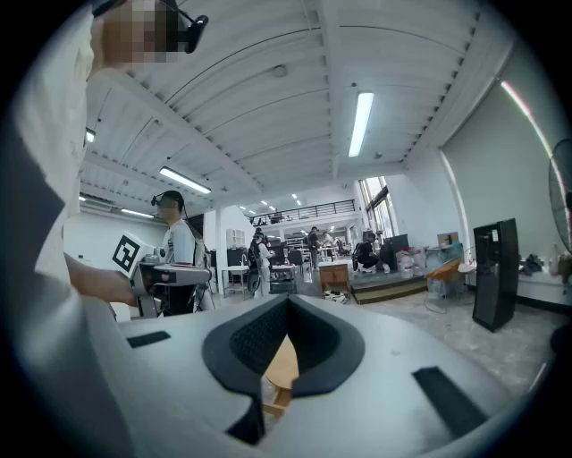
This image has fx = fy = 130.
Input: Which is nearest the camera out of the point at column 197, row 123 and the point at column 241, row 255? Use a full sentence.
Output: Looking at the point at column 197, row 123 and the point at column 241, row 255, the camera sits closer to the point at column 197, row 123.
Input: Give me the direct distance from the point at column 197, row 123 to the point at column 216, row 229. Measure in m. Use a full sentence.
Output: Taking depth into account, the point at column 197, row 123 and the point at column 216, row 229 are 3.10 metres apart.
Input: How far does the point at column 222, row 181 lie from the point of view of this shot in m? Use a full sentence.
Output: The point at column 222, row 181 is at a depth of 3.06 metres.
